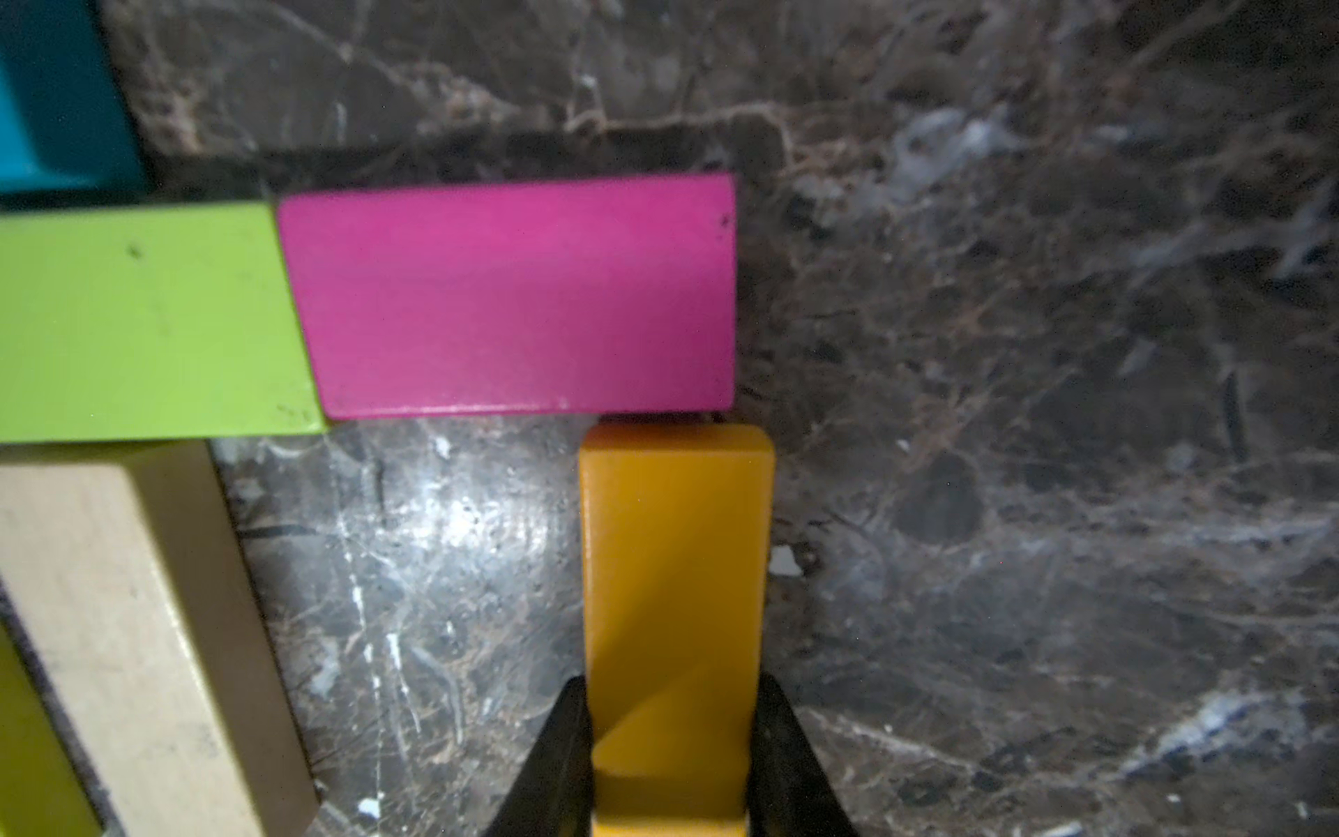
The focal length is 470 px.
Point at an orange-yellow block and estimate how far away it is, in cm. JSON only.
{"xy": [673, 549], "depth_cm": 7.2}
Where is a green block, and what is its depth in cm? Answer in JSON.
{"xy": [145, 319], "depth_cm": 6.7}
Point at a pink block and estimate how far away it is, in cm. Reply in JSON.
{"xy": [506, 296], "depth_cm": 6.5}
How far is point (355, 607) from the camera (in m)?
0.097
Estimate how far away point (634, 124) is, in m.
0.071
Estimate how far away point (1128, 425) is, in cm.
8.2
